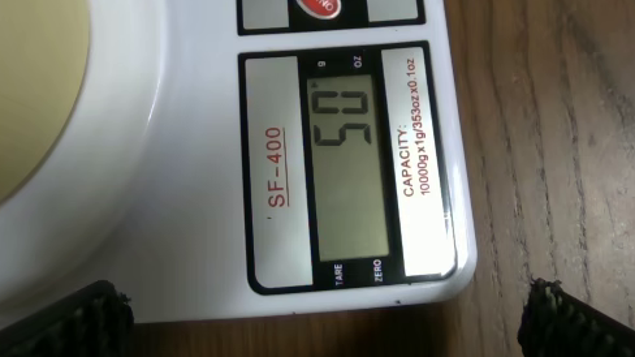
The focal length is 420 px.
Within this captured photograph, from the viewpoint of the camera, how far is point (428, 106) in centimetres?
12.0

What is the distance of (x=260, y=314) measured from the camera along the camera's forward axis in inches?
4.40

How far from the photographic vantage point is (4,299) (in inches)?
4.37

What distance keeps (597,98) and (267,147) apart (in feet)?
0.340

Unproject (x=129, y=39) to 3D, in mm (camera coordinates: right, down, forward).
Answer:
(-50, -37, 112)

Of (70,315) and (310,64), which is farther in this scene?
(310,64)

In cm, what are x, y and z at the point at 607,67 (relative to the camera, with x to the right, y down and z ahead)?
(9.2, -3.5, 12.9)

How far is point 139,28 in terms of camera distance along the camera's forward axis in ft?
0.371

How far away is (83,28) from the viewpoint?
0.105m

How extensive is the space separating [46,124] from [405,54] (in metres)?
0.094

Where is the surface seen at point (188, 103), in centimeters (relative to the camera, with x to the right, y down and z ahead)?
(-3.7, -2.1, 12.1)

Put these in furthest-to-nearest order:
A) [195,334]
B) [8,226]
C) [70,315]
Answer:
1. [195,334]
2. [8,226]
3. [70,315]

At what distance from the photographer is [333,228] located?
0.376 feet

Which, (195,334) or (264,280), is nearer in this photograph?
(264,280)

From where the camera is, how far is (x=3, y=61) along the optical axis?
74 mm

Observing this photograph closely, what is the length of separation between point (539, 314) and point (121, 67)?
0.119 m

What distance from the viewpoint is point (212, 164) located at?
0.118 meters

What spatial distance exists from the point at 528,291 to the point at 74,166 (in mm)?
131

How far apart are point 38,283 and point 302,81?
0.088 meters

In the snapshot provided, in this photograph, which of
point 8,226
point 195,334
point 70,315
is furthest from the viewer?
point 195,334

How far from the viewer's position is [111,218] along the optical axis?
4.49 inches

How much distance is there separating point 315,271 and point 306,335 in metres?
0.029

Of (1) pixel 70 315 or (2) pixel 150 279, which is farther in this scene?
(2) pixel 150 279
